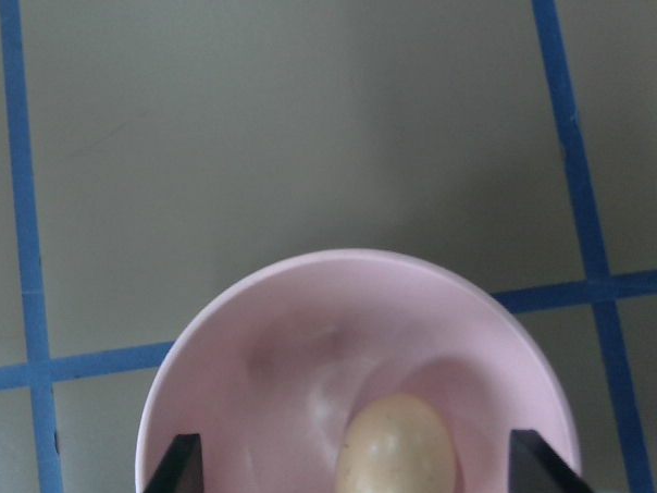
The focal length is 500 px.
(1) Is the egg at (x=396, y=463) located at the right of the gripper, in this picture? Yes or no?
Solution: Yes
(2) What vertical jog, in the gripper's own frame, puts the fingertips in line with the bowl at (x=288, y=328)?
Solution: 3.0 cm up.
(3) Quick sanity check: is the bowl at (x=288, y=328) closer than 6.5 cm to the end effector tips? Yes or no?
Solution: Yes
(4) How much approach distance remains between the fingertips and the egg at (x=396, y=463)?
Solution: Roughly 1.6 cm.
